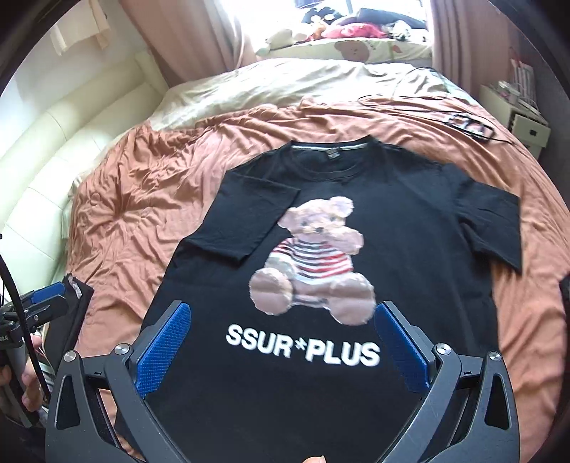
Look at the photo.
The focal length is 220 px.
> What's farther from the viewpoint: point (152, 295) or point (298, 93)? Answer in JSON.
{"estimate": "point (298, 93)"}
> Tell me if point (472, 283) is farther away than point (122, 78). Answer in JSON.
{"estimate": false}
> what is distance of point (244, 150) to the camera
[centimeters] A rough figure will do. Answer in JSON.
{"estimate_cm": 62}
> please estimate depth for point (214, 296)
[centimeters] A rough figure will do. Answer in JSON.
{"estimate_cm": 36}
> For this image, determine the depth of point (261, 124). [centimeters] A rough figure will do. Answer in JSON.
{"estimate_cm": 66}
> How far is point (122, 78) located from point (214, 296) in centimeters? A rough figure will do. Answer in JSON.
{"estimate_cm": 162}
